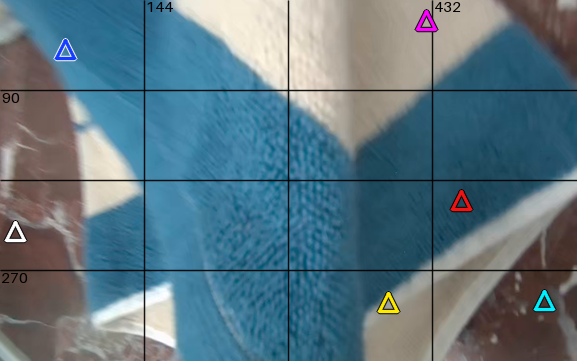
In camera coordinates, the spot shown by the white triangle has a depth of 23.9 centimeters.
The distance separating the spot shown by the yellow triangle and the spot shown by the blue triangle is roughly 16.4 centimeters.
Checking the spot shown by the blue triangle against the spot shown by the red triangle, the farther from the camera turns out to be the spot shown by the blue triangle.
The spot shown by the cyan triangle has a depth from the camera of 11.0 centimeters.
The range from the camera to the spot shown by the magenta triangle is 11.9 centimeters.
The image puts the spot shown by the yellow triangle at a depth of 11.1 centimeters.
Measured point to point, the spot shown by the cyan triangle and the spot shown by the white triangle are 31.0 centimeters apart.
